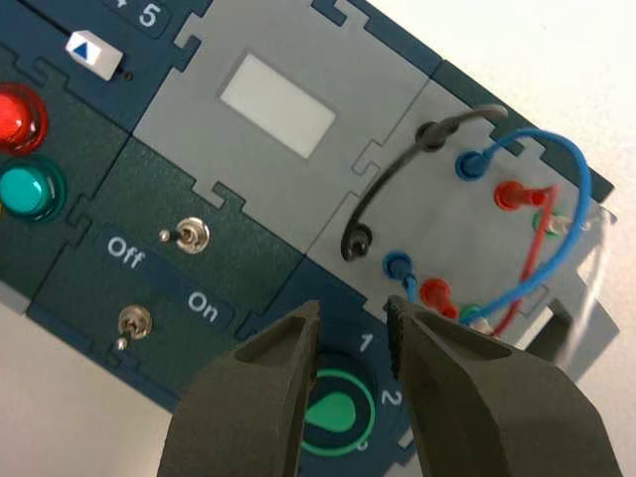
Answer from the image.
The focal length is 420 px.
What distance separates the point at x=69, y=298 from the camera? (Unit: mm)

approximately 211 mm

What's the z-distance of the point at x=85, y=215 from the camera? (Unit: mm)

approximately 204 mm

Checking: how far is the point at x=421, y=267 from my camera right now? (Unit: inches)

approximately 7.8 in

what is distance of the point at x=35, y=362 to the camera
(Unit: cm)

approximately 31.3 cm

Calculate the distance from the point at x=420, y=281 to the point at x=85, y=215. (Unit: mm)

approximately 163 mm

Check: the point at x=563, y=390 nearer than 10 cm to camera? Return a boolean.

true

